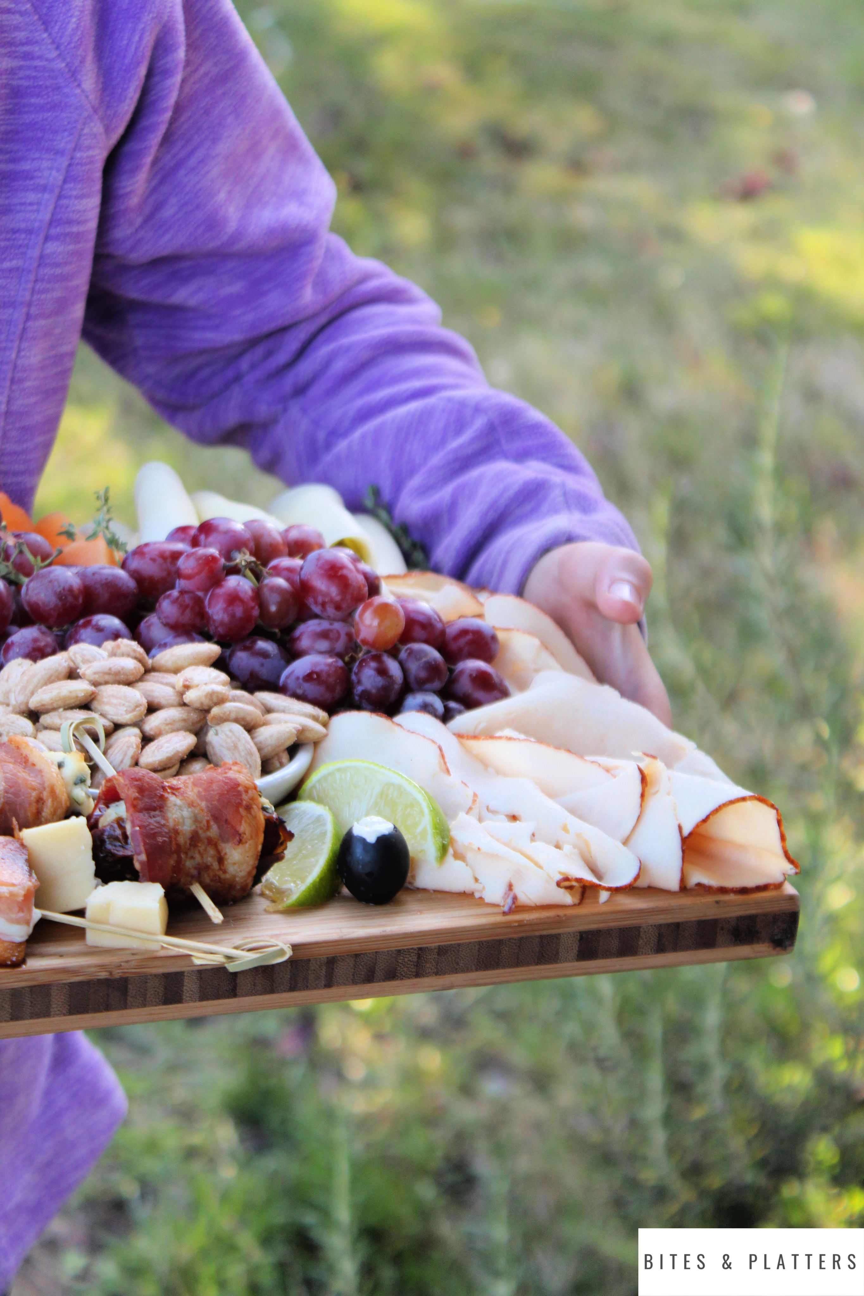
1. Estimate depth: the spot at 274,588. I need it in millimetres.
555
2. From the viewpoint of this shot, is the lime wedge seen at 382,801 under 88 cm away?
Yes.
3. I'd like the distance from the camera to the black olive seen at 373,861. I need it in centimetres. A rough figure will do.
47
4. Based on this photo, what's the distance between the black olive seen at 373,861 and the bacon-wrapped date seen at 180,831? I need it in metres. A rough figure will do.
0.05
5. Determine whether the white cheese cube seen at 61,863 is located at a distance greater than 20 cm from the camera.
Yes.
